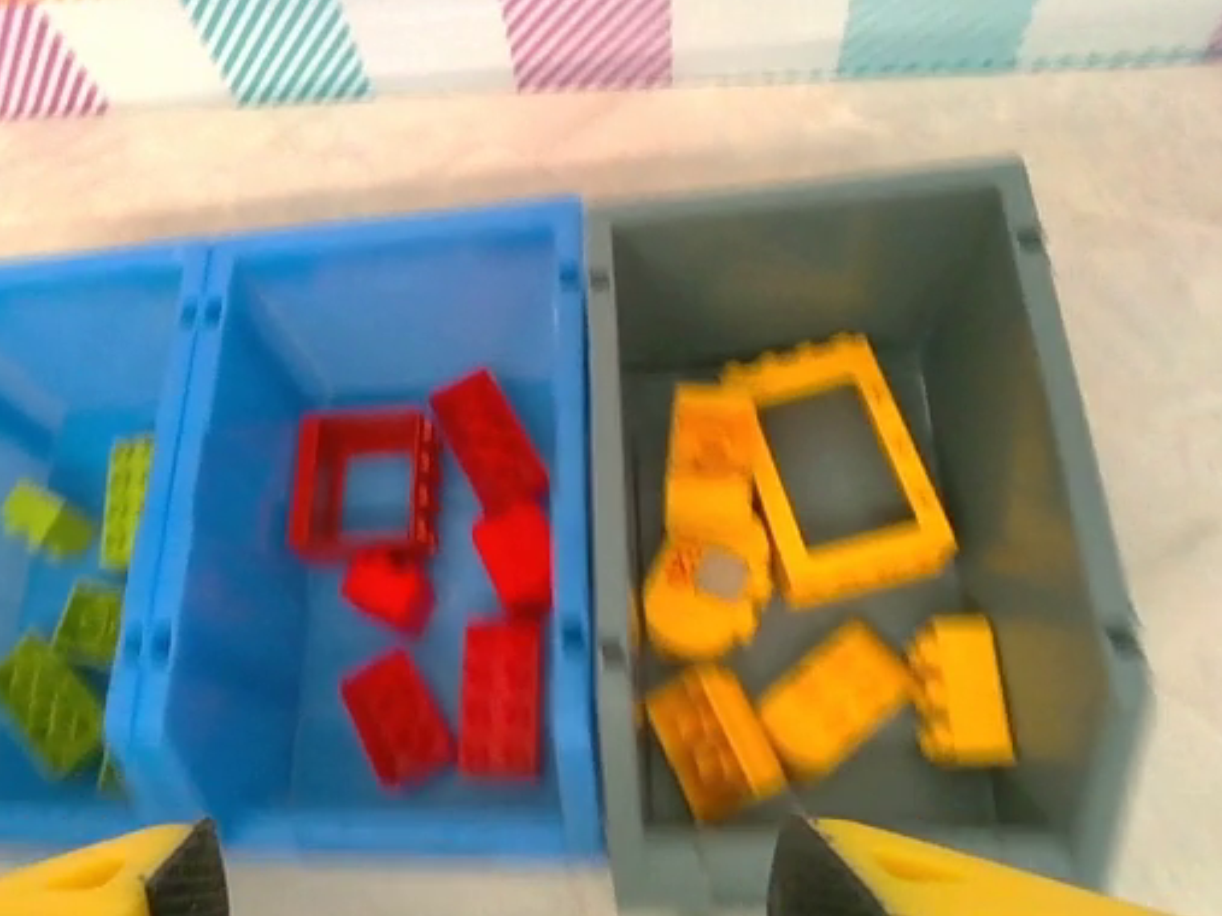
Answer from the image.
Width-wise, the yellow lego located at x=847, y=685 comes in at 1.4 in.
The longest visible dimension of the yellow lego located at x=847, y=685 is 2.3 in.
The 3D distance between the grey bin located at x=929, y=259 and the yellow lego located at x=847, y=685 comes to 6.5 in.
